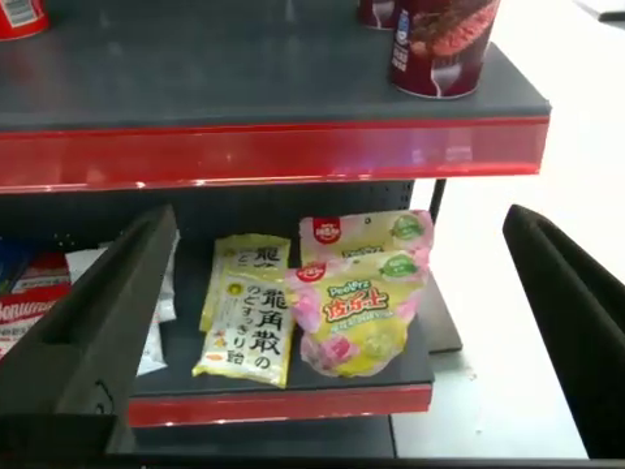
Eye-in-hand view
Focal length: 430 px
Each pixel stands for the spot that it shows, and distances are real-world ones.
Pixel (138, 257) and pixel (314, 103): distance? 22.0 cm
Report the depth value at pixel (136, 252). 10.1 cm
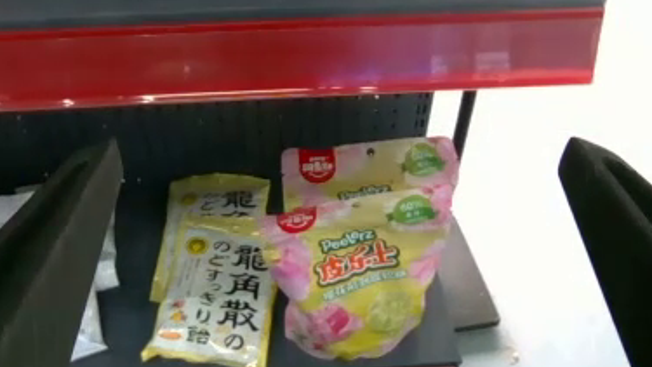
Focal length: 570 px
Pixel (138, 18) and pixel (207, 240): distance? 44.8 cm
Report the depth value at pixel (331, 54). 29.6 cm
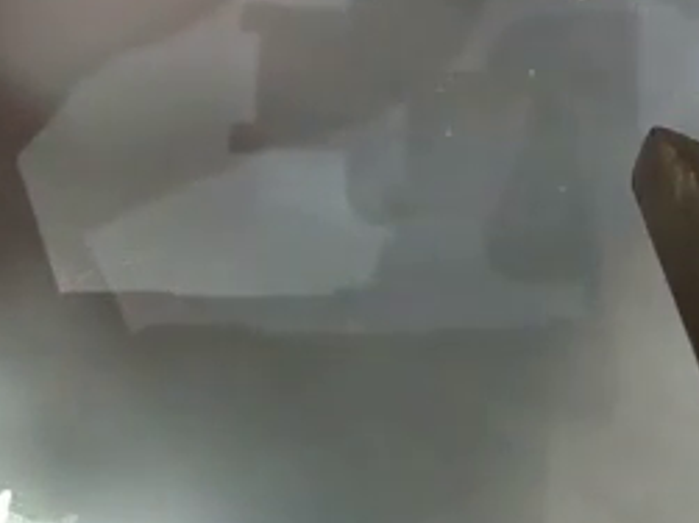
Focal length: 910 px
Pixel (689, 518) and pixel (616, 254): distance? 4.3 cm
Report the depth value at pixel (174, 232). 14.7 cm
